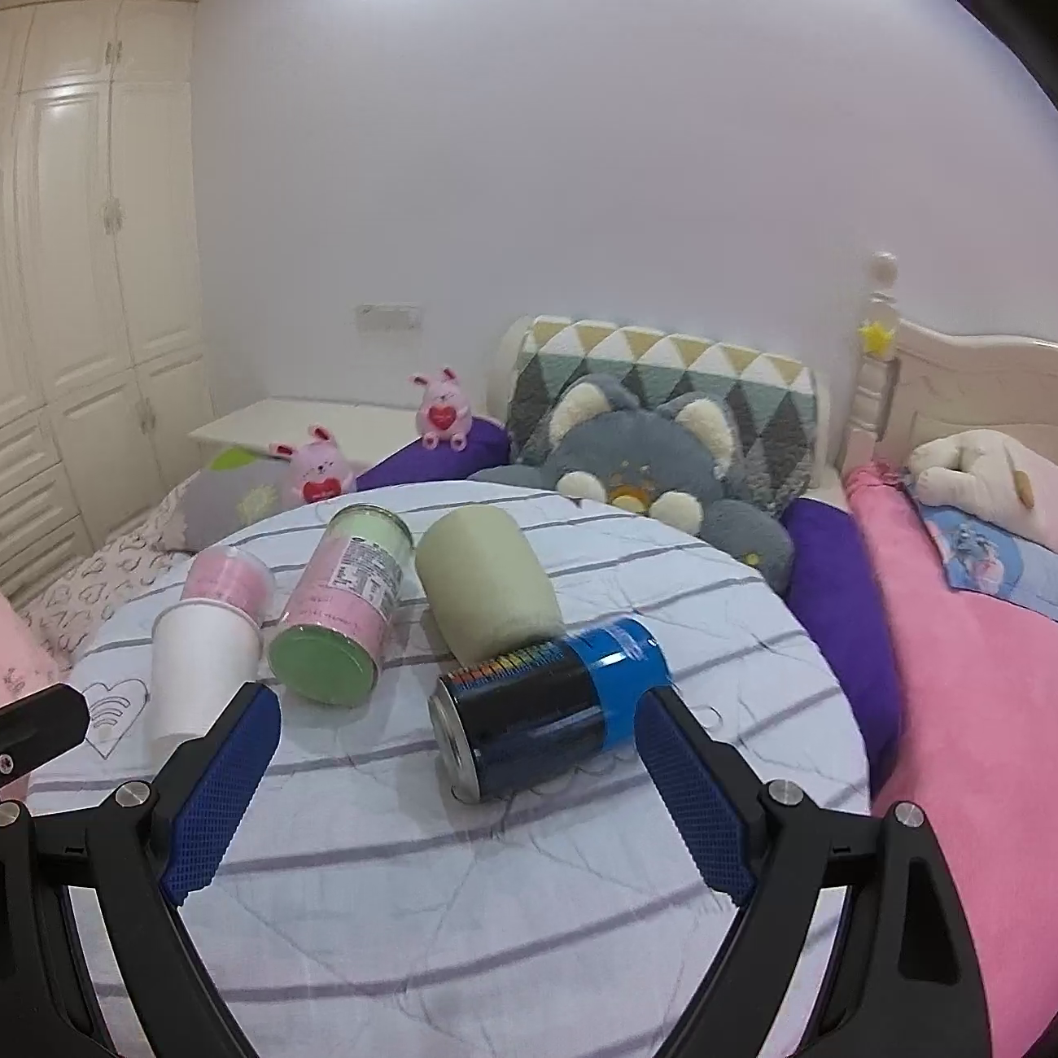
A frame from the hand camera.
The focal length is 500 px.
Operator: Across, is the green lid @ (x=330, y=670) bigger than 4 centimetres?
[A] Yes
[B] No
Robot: [A]
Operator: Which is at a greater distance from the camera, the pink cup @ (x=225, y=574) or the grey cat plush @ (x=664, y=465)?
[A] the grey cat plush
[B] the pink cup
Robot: [A]
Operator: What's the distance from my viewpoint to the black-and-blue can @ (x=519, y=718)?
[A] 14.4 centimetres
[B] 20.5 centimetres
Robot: [B]
